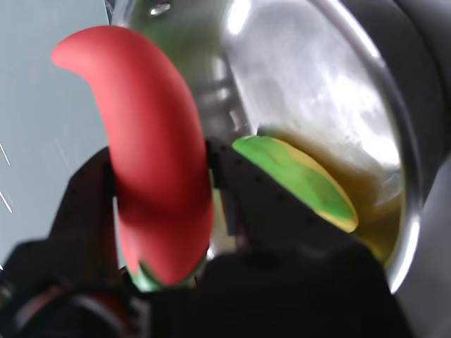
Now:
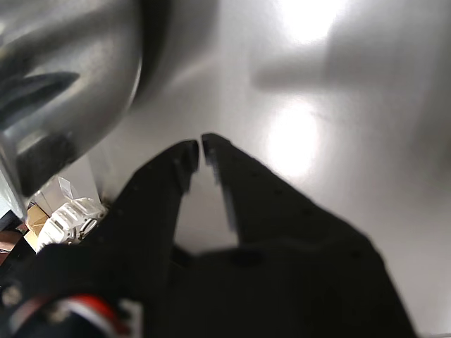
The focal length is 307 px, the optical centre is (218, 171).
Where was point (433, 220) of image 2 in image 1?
out of view
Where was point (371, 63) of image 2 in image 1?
out of view
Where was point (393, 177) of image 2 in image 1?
out of view
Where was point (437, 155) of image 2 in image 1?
out of view
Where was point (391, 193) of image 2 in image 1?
out of view
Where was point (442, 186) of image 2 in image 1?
out of view
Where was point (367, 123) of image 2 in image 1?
out of view
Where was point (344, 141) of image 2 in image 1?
out of view
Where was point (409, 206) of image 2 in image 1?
out of view
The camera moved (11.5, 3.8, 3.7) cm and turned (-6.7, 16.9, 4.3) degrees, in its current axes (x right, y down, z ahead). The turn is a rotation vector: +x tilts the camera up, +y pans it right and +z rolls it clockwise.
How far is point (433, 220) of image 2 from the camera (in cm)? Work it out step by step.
Match in image 1: out of view, so can't triangulate
Depth by eye ≈ 11.8 cm
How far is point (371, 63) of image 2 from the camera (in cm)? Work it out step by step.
Match in image 1: out of view, so can't triangulate
Depth by eye ≈ 9.9 cm
